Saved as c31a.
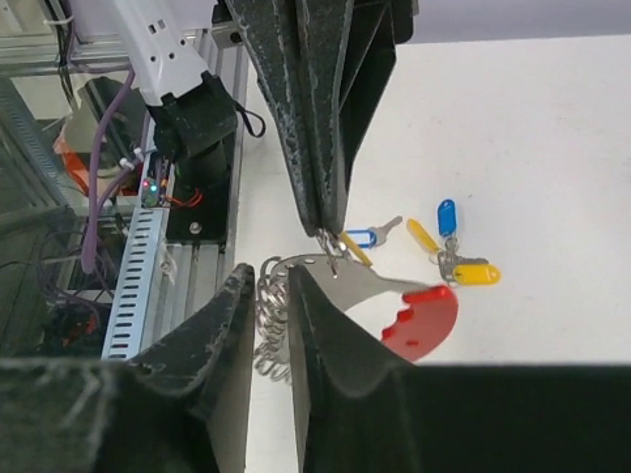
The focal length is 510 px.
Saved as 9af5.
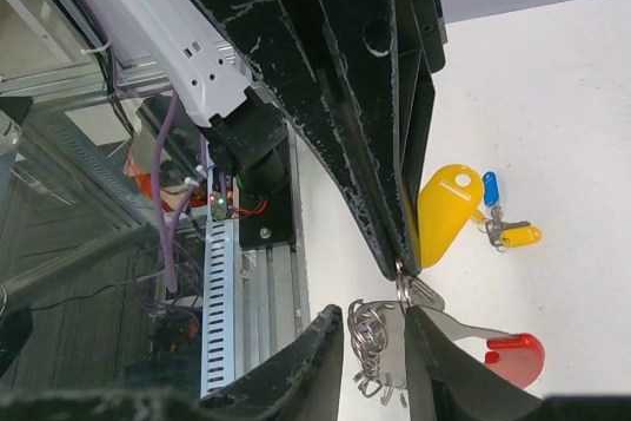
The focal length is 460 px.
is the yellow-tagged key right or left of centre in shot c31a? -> right
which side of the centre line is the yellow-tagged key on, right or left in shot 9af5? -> right
